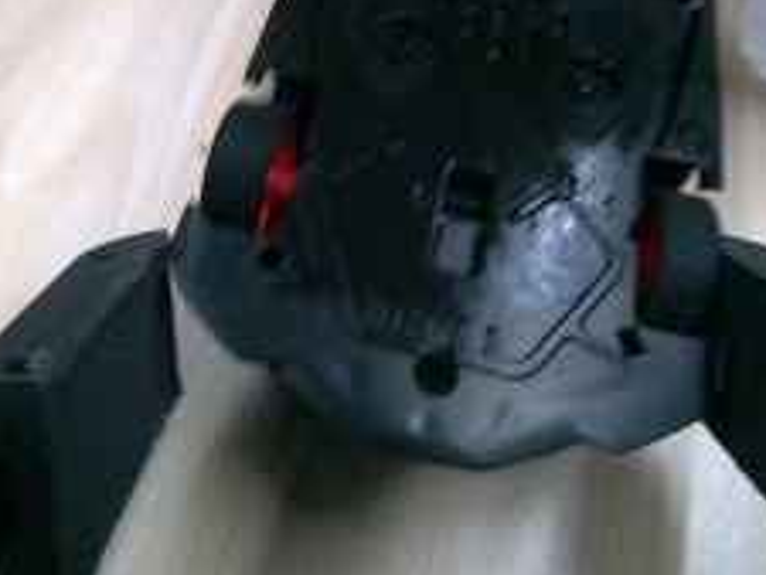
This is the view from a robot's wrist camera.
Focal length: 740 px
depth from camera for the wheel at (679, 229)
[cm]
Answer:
Looks like 8.2cm.
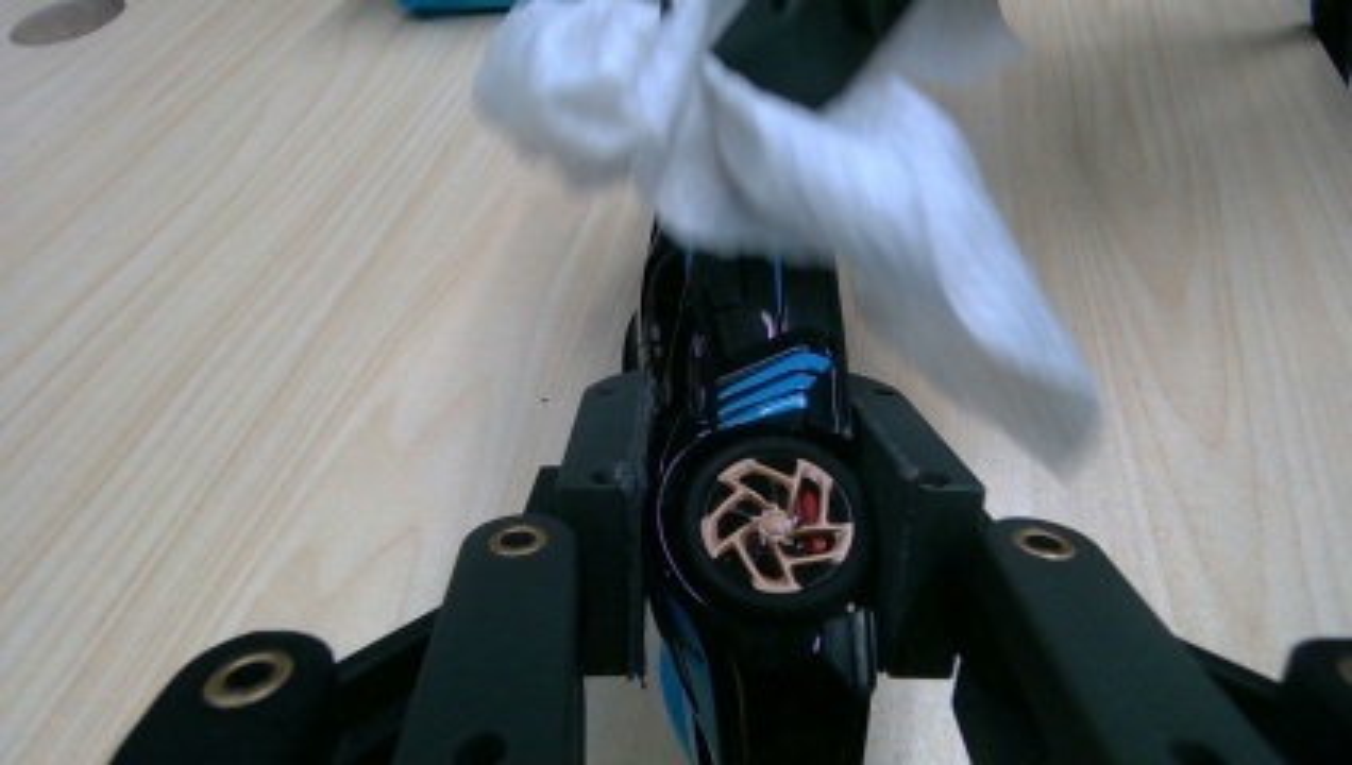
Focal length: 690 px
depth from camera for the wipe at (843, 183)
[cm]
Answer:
Looks like 8.7cm.
